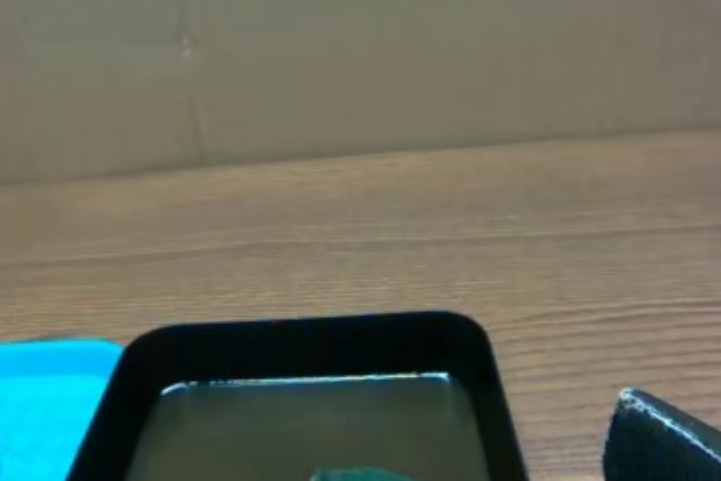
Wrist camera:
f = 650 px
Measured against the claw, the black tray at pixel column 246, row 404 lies left.
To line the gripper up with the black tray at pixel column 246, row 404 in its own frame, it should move 3 cm to the left and 18 cm down.
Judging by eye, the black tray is 34 cm from the camera.
